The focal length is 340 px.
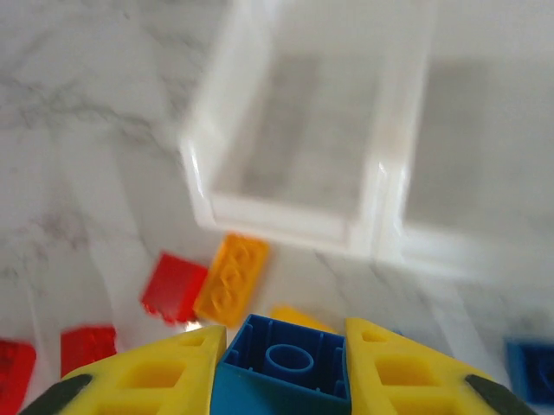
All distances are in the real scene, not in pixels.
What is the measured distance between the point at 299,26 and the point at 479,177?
6.72 inches

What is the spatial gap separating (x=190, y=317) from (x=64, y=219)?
0.167 m

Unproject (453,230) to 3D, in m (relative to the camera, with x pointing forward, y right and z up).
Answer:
(0.220, 0.115, -0.013)

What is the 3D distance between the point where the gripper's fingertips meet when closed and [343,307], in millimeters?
141

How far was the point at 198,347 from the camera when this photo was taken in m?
0.075

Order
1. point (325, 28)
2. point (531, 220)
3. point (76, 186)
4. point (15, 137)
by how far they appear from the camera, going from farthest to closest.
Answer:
point (15, 137)
point (76, 186)
point (325, 28)
point (531, 220)

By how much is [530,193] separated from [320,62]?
18.3 centimetres

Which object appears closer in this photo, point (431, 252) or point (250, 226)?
point (431, 252)

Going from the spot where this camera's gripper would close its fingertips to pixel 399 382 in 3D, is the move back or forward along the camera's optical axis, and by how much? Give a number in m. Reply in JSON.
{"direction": "back", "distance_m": 0.021}

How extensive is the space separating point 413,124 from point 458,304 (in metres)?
0.118

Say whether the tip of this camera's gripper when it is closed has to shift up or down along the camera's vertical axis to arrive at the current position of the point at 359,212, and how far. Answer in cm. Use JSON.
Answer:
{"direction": "up", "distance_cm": 3.5}

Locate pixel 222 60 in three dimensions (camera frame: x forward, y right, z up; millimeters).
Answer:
(217, -35, 96)

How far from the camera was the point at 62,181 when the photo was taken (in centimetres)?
32.5

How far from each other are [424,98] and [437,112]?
0.015 metres

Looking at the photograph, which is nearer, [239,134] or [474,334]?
[474,334]

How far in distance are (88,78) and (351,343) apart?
398mm

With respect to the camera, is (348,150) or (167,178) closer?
(348,150)

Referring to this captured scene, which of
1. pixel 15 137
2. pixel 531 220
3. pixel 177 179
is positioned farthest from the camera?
pixel 15 137

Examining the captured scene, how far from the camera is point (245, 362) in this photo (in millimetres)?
90

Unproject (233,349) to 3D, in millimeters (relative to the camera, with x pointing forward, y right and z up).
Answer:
(85, -11, -35)

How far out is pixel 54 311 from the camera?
0.281 metres

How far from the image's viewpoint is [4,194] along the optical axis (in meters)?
0.339

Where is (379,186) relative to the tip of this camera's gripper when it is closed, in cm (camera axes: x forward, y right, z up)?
(8.0, 5.2, 4.8)

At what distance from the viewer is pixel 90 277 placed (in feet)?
0.927

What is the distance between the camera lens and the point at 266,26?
255mm

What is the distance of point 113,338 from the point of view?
0.832ft

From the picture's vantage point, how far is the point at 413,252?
187mm
